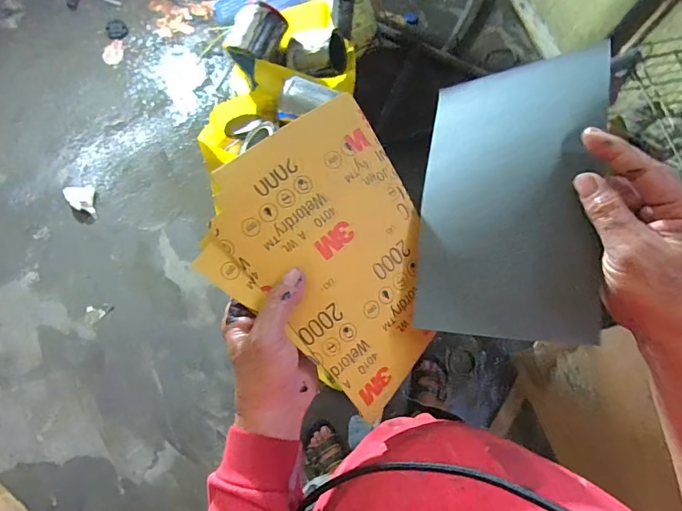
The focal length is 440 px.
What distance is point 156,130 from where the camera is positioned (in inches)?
61.39

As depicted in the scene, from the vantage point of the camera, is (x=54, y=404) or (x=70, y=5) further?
(x=70, y=5)

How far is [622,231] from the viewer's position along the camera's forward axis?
30.8 centimetres

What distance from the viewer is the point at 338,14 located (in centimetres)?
94.0

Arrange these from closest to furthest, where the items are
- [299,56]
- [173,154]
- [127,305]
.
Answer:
[299,56] < [127,305] < [173,154]

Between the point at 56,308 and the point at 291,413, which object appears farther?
the point at 56,308

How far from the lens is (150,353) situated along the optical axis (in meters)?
1.313

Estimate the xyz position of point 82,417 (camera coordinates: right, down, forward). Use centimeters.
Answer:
(-75.7, 47.2, 124.5)

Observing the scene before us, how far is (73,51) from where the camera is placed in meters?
1.613

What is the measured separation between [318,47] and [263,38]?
4.55 inches

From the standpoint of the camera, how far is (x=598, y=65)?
0.336m

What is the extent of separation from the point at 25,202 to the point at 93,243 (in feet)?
0.932

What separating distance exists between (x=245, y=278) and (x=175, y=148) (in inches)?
52.62

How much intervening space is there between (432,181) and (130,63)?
1638 mm

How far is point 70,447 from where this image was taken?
1.217 metres

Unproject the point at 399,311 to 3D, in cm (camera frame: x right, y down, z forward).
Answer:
(5.2, 5.0, 39.8)

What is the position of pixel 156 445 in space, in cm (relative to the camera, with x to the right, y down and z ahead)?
(-54.1, 55.6, 125.8)

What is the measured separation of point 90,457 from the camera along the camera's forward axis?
1213mm

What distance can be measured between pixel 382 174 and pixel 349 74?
64.4 centimetres

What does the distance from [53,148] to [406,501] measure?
65.70 inches

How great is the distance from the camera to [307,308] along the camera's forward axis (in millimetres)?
374

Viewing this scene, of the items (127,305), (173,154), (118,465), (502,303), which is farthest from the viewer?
(173,154)

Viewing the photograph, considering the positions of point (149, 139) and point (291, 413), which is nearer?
point (291, 413)
